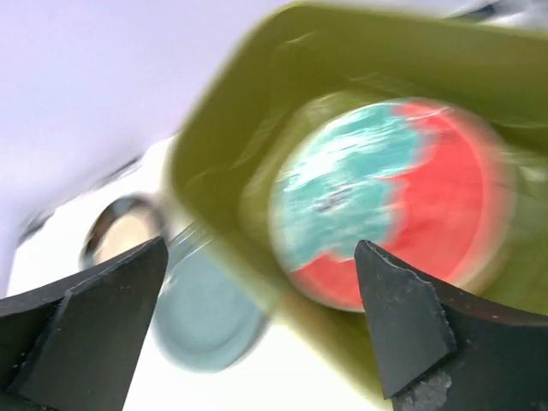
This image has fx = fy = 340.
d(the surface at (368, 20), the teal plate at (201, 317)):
0.420 m
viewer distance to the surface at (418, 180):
0.313 m
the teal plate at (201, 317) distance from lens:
0.480 m
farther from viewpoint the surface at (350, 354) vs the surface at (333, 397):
the surface at (333, 397)
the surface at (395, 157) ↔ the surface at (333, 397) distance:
0.267 m
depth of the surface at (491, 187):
0.274 m
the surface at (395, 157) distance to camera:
0.329 m
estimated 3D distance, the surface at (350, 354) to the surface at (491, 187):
0.178 m
